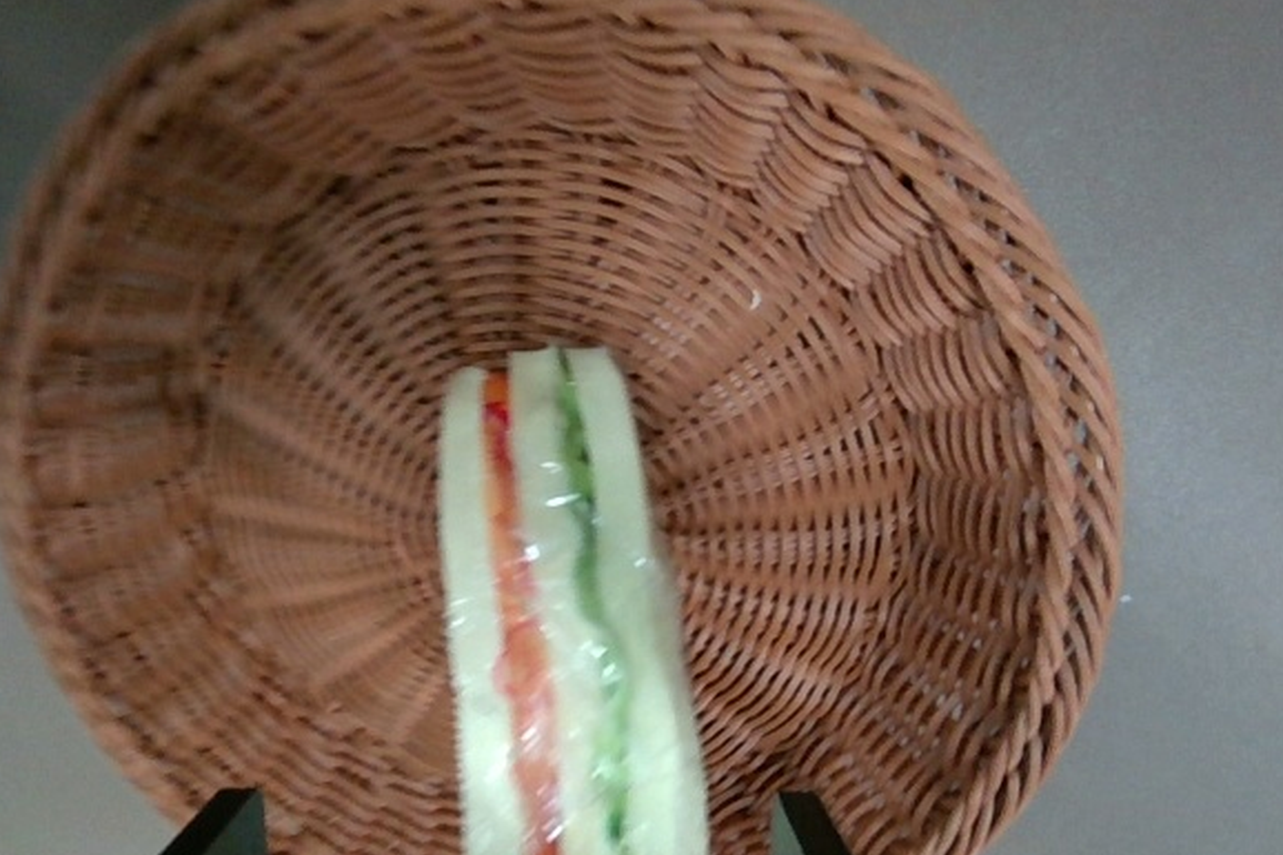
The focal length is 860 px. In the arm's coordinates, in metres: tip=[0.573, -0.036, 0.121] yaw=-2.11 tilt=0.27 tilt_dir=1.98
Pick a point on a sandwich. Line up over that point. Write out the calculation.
Sandwich: at (567, 713)
Spot straight below the gripper: (547, 738)
Gap right in the image ≈ 0.003 m
Gap up in the image ≈ 0.004 m
Image right, in the arm's axes = (cos(yaw), sin(yaw)) = (cos(-2.11), sin(-2.11)) = (-0.513, -0.858)
Image up, in the arm's axes = (-sin(yaw), cos(yaw)) = (0.858, -0.513)
Move = gap right * image right + gap up * image up = 0.003 * (-0.513, -0.858) + 0.004 * (0.858, -0.513) = (0.002, -0.005) m
New position = tip + move = (0.573, -0.036) + (0.002, -0.005) = (0.575, -0.041) m
Distance to move = sqrt(0.002^2 + (-0.005)^2) = 0.005 m
Lined up to begin with (within 0.02 m)? 0.005 < 0.02, so yes
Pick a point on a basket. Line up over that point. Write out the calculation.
Basket: at (875, 425)
Spot straight below the gripper: (547, 738)
Gap right in the image ≈ 0.075 m
Gap up in the image ≈ 0.048 m
Image right, in the arm's axes = (cos(yaw), sin(yaw)) = (cos(-2.11), sin(-2.11)) = (-0.513, -0.858)
Image up, in the arm's axes = (-sin(yaw), cos(yaw)) = (0.858, -0.513)
Move = gap right * image right + gap up * image up = 0.075 * (-0.513, -0.858) + 0.048 * (0.858, -0.513) = (0.003, -0.089) m
New position = tip + move = (0.573, -0.036) + (0.003, -0.089) = (0.576, -0.125) m
Distance to move = sqrt(0.003^2 + (-0.089)^2) = 0.089 m
Lined up to begin with (within 0.02 m)? 0.089 >= 0.02, so no
